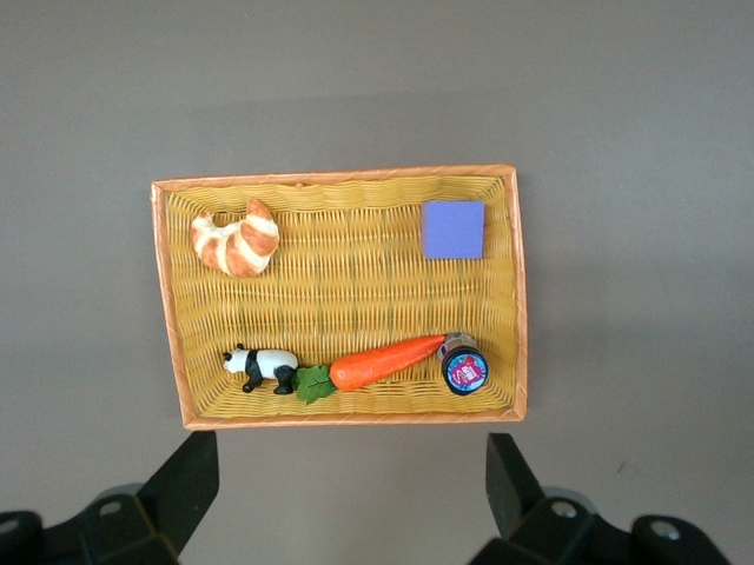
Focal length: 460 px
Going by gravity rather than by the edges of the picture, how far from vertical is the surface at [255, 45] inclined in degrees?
90
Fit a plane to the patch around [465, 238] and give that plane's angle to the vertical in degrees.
89
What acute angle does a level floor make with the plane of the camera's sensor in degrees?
7
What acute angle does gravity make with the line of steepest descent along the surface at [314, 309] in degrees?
90
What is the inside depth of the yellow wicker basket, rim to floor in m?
0.063
